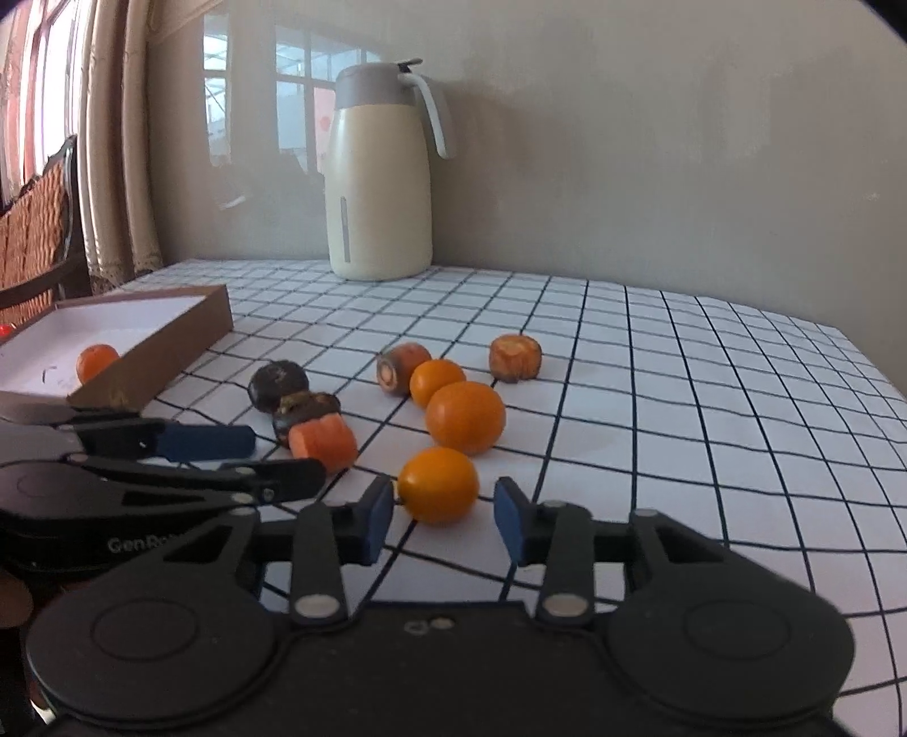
Operator: If a curtain were drawn across the photo starting from the right edge, would the cardboard box at (162, 331) be hidden before the centre is?
Robot: no
Operator: After rotating the image 180 degrees, would the cream thermos jug at (376, 162) be shown lower than the round orange at (439, 482)?
Robot: yes
Operator: Imagine walking toward the camera from a point far beyond both objects along its line of sight. Which would you reach first, the cream thermos jug at (376, 162) or the smaller tangerine at (432, 375)?
Robot: the cream thermos jug
Operator: Rebuilding this photo as paper cutout layers, should the smaller tangerine at (432, 375) be placed in front of the cream thermos jug at (376, 162)?
Robot: yes
